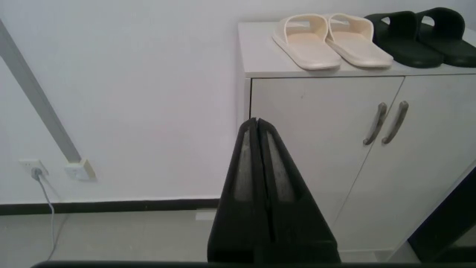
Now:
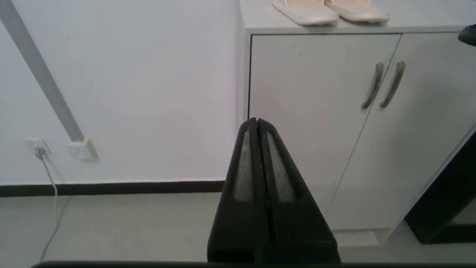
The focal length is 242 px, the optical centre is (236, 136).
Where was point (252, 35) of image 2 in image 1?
[252, 78]
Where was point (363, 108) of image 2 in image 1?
[365, 144]
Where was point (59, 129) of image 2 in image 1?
[56, 150]
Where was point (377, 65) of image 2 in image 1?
[379, 105]
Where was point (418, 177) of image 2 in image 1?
[419, 205]
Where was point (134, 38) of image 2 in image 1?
[132, 63]
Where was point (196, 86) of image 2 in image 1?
[195, 110]
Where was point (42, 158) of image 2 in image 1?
[38, 178]
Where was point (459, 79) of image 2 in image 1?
[462, 116]
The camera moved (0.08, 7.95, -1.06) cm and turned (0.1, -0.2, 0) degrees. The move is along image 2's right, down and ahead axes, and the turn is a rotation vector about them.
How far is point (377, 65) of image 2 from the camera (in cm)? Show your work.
In image 1: (379, 105)
Lens distortion: small
With the camera's turn undone = (379, 105) rotated by (-0.1, 0.2, 0) degrees = (380, 105)
Shift in y = 105 - 65 = 40 px
Pixels from centre = 105 - 136 = -31 px
Depth = (focal length · move down - pixels from centre · move ahead) / shift = (242 · 7.95 - (-31) · (-1.06)) / 40 = (1923.9 - 32.86) / 40 = 1891.04 / 40 = 47.3 cm
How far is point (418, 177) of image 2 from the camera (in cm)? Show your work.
In image 1: (419, 205)
Lens distortion: too large to triangulate
Depth by eye ≈ 68.4 cm
